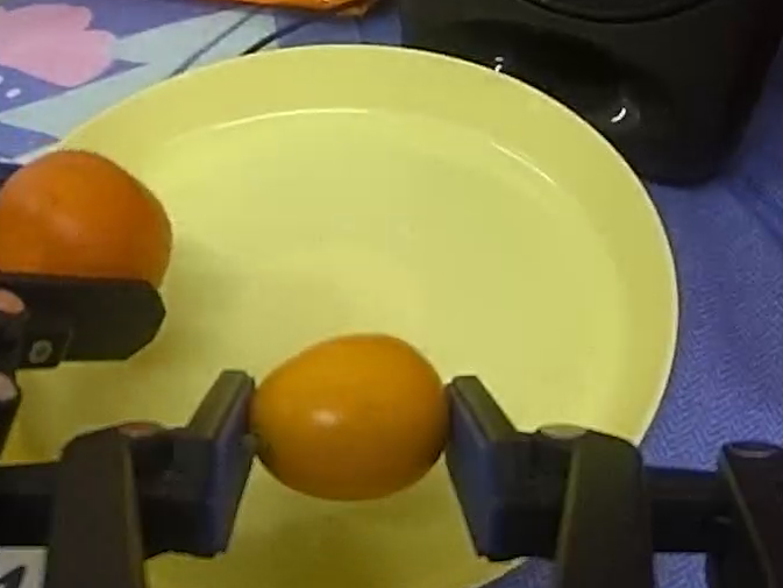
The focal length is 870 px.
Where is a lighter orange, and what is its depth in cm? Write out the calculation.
Pixel: (348, 417)
Endpoints: (349, 335), (349, 501)
Size in the image = 501 - 335 = 166 px
Real size ≈ 2.5 cm
Distance = focal length × real size / size in the image = 870 × 2.5 / 166 = 13.1 cm
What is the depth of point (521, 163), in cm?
25.5
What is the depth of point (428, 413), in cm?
12.3
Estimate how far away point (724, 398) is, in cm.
20.0
